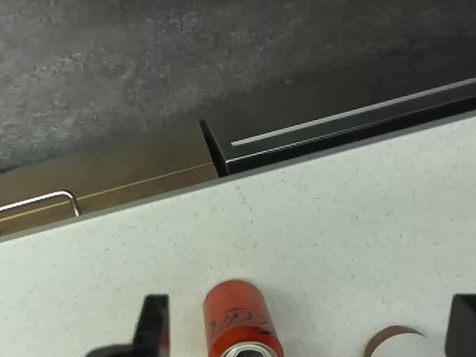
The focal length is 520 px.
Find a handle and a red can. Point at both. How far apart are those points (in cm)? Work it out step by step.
Handle: pixel (46, 197), depth: about 66.0 cm
Red can: pixel (241, 336), depth: about 44.2 cm
Difference in the image plane: about 27.1 cm
Depth difference = 66.0 - 44.2 = 21.8 cm
Total distance = sqrt(difference in the image plane^2 + depth difference^2) = sqrt(27.1^2 + 21.8^2) = 34.8 cm
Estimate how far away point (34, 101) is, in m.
1.35
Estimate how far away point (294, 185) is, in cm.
51.2
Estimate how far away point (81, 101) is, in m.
1.35
